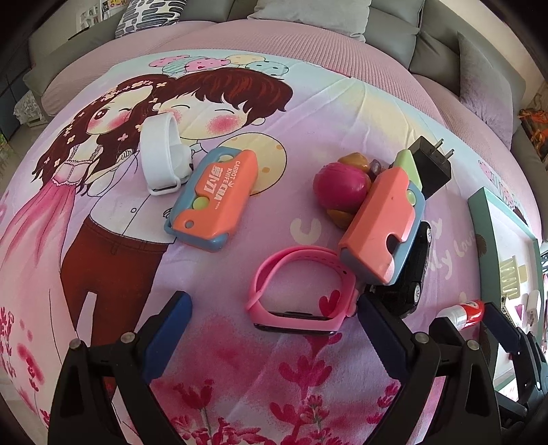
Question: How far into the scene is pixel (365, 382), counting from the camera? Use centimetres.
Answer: I'd say 9.9 centimetres.

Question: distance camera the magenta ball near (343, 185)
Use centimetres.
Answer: 11.6 centimetres from the camera.

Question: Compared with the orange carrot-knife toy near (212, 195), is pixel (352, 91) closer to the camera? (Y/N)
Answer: N

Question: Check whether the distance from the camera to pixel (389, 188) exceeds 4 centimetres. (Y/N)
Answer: Y

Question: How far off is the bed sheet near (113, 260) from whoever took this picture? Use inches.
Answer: The camera is 4.2 inches from the bed sheet near (113, 260).

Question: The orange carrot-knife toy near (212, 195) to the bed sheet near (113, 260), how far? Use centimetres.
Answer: My estimate is 8.0 centimetres.

